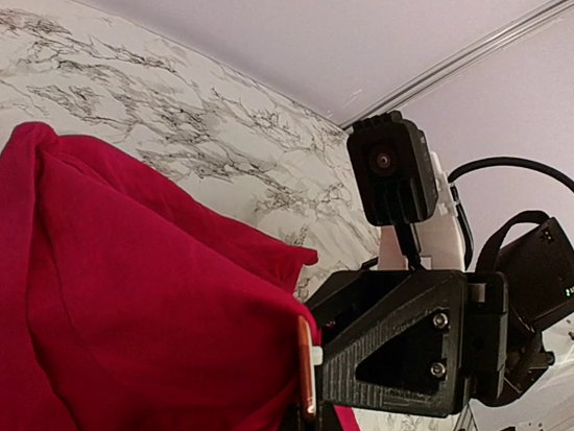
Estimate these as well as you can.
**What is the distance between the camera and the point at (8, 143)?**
approximately 18.6 cm

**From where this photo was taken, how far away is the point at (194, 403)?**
approximately 15.3 cm

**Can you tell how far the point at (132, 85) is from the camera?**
approximately 32.5 cm

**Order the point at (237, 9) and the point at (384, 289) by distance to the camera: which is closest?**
the point at (384, 289)

